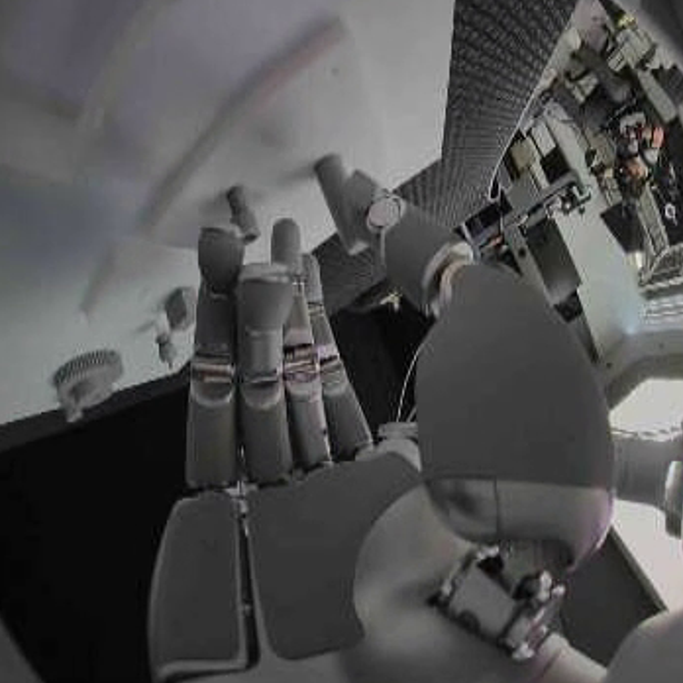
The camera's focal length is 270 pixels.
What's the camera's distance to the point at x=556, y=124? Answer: 172 centimetres
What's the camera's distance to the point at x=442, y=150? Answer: 20 centimetres
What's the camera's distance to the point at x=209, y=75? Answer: 6 centimetres
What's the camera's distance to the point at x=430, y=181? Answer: 25 centimetres
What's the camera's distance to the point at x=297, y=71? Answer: 8 centimetres
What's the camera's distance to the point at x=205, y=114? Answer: 7 centimetres
